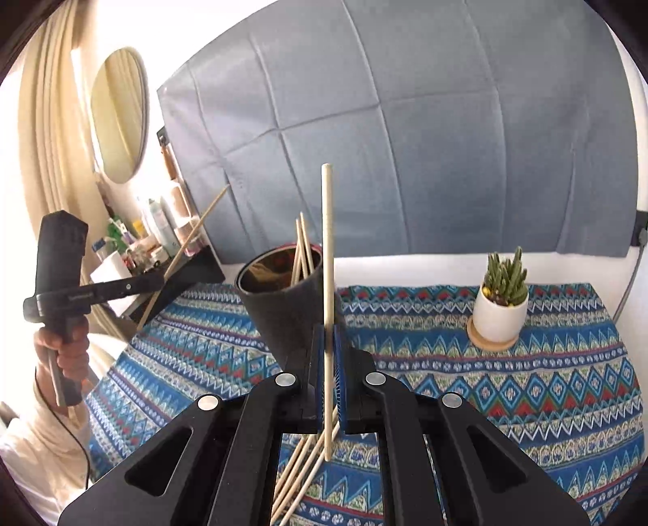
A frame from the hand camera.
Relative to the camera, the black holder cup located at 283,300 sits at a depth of twenty-three centimetres.
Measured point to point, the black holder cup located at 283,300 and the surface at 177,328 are forty-two centimetres apart.
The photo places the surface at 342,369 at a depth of nine centimetres.
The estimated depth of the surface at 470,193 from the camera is thirty-seven centimetres.
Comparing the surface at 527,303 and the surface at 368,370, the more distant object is the surface at 527,303.
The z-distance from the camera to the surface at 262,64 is thirty-seven centimetres.
